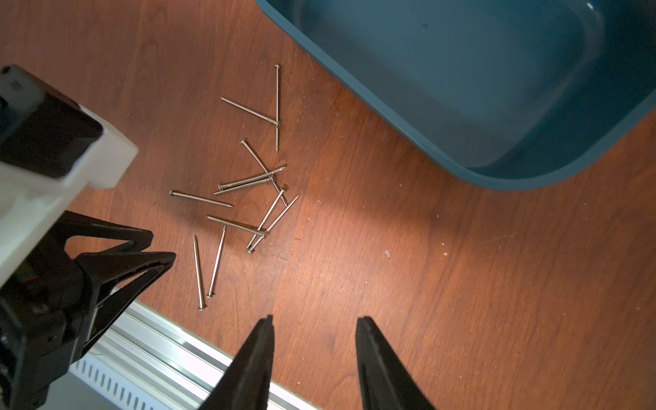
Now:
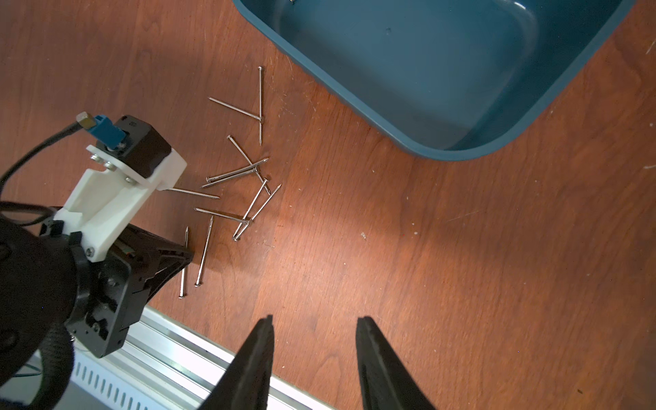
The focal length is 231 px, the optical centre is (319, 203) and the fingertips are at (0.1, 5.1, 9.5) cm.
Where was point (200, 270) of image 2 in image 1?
[212, 281]
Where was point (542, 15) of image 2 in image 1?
[611, 16]
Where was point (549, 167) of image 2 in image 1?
[602, 189]
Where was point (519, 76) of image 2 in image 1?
[576, 86]
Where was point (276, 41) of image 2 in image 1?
[294, 36]
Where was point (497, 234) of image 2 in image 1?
[536, 260]
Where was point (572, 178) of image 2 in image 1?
[628, 203]
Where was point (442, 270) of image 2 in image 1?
[473, 294]
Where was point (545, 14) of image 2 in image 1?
[615, 15]
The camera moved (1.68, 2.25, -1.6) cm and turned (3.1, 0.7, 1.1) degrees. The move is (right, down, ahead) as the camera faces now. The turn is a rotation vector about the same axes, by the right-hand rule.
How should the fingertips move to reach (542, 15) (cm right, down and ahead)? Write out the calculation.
Match in image 1: (611, 16)
Lens distortion: small
With the camera's turn undone = (611, 16) rotated by (-3.1, -0.7, -1.1) degrees = (589, 33)
Disparity in x = 589 - 542 = 47 px
Pixels from centre = 589 - 319 = 270 px
Depth = (focal length × move right - pixels from centre × move ahead) / disparity = (231 × 1.68 - 270 × (-1.6)) / 47 = (388.08 - (-432)) / 47 = 820.08 / 47 = 17.4 cm
Right of the camera ≈ 16.9 cm
Down from the camera ≈ -13.3 cm
From the fingertips = (right, down, depth) - fingertips = (16.9, -13.3, 17.4) - (0.1, 5.1, 9.5) = (16.8, -18.4, 7.9) cm
If I closed now, would that point be between the fingertips? no
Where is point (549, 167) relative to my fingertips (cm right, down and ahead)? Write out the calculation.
Match in image 1: (602, 189)
Lens distortion: small
With the camera's turn undone = (602, 189) rotated by (-3.1, -0.7, -1.1) degrees = (594, 196)
Disparity in x = 594 - 549 = 45 px
Pixels from centre = 594 - 319 = 275 px
Depth = (focal length × move right - pixels from centre × move ahead) / disparity = (231 × 1.68 - 275 × (-1.6)) / 45 = (388.08 - (-440)) / 45 = 828.08 / 45 = 18.4 cm
Right of the camera ≈ 18.4 cm
Down from the camera ≈ -2.6 cm
From the fingertips = (right, down, depth) - fingertips = (18.4, -2.6, 18.4) - (0.1, 5.1, 9.5) = (18.3, -7.7, 8.9) cm
If I closed now, would that point be between the fingertips? no
